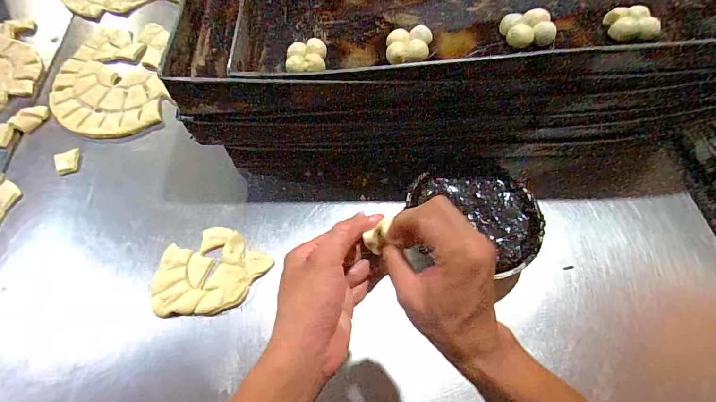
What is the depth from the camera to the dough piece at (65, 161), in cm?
66.4
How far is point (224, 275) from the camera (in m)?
0.562
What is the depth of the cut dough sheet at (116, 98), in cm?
74.0
